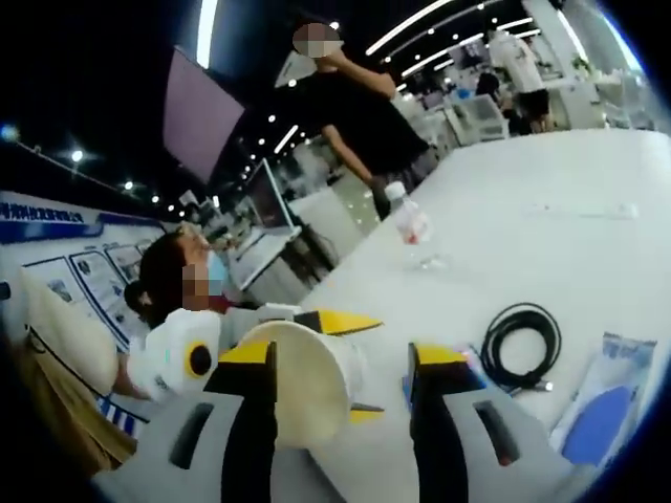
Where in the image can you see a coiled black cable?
(521, 346)

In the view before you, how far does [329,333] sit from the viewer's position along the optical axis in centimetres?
15.8

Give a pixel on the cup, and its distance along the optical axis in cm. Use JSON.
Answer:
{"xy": [304, 381], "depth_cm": 9.5}

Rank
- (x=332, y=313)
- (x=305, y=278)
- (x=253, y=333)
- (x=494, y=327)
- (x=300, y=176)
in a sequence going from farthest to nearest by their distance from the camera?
(x=300, y=176), (x=305, y=278), (x=494, y=327), (x=332, y=313), (x=253, y=333)

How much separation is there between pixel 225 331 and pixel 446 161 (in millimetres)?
1016

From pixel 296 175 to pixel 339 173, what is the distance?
94.2cm

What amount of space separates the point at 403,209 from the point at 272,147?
15.122ft

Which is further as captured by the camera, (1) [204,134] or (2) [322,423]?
(1) [204,134]

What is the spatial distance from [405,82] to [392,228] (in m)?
3.088

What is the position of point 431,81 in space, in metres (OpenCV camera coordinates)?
(1.323, -2.423, 2.368)

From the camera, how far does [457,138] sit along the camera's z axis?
281.0 centimetres

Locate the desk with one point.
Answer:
(545, 199)

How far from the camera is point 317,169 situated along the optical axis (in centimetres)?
459.7

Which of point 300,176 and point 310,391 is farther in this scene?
point 300,176

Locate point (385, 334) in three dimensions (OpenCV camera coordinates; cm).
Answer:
(7.4, 14.5, 34.2)

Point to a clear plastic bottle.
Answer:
(407, 221)

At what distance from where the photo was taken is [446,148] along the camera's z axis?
2.840m

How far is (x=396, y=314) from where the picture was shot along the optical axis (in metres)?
0.365

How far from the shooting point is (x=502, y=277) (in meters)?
0.280

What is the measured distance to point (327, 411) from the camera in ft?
0.285

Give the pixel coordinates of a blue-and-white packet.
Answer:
[601,391]

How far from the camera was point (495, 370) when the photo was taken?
0.176 m
